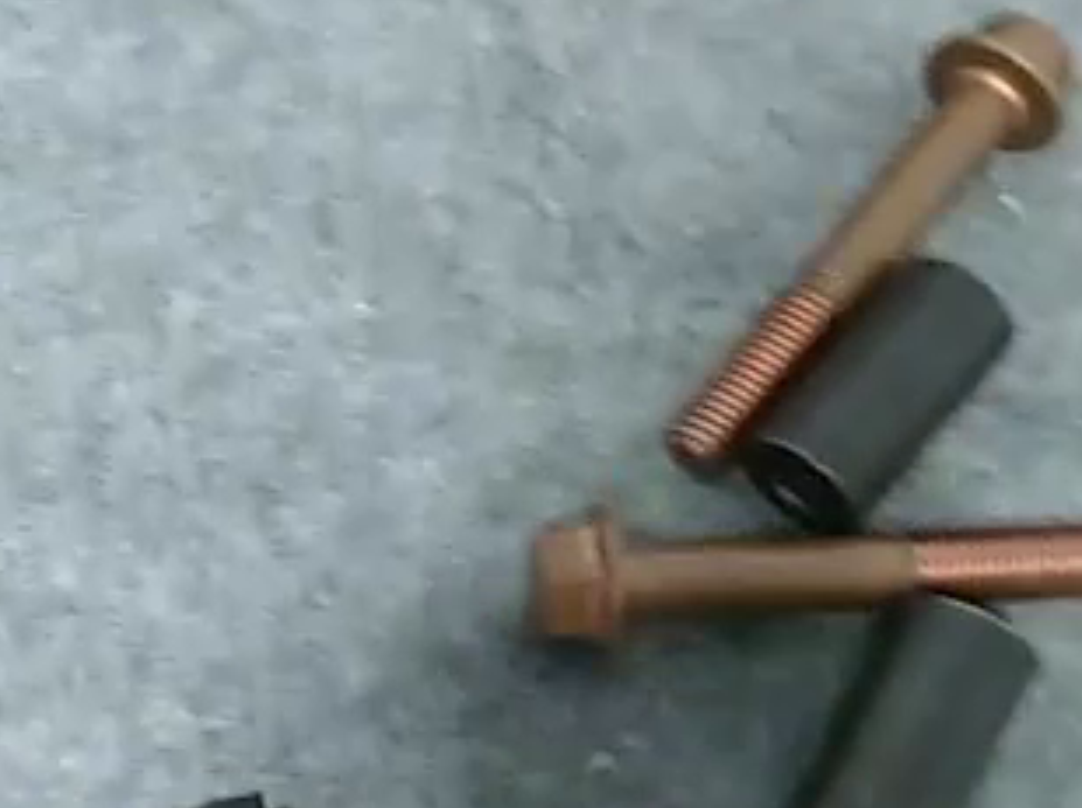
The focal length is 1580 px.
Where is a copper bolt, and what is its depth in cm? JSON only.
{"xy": [1003, 78], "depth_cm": 21.0}
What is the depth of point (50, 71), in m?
0.23
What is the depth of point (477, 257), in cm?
22.0
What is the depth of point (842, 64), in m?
0.23
